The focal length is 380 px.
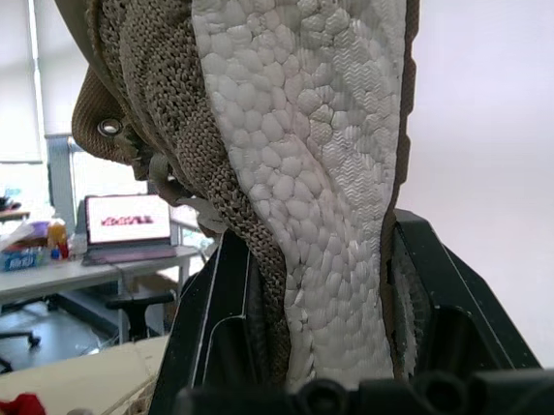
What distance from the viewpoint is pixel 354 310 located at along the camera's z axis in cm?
7.8

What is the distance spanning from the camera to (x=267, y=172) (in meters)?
0.070

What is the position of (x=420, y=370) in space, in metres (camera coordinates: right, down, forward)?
(0.026, 0.030, 0.068)

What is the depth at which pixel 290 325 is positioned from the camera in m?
0.075

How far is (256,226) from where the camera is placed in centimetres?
7.2

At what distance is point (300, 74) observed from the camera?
7.1cm

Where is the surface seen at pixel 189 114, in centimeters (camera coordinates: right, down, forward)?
(-1.6, -1.7, 7.0)

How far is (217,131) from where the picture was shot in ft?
0.226

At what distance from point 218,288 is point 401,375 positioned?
0.045 meters

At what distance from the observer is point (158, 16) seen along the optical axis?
0.066m

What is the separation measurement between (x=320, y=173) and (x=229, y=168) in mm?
18

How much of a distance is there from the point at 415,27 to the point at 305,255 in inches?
2.12

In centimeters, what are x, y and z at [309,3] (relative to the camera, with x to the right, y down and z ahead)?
(0.6, -3.6, 6.7)

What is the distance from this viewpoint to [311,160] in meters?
0.074

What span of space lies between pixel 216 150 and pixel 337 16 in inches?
1.30

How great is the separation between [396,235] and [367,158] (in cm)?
1.8

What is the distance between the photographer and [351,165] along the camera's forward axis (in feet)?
0.249

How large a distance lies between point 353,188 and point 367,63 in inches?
0.97
